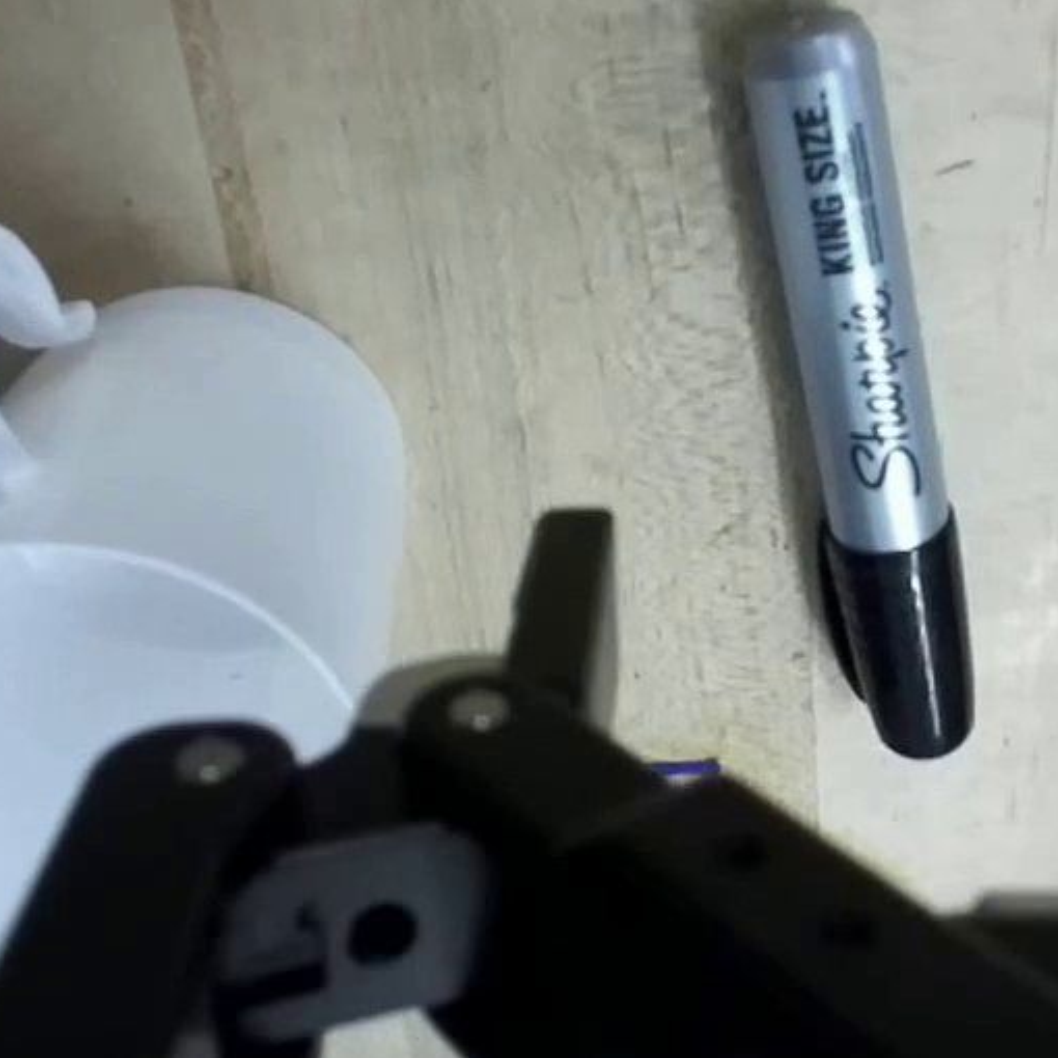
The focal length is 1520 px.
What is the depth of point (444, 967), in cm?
11.6
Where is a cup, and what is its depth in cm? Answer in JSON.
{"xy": [237, 426], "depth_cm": 21.2}
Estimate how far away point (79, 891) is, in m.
0.094
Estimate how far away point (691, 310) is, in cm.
26.0
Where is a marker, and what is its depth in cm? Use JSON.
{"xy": [866, 326], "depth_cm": 24.2}
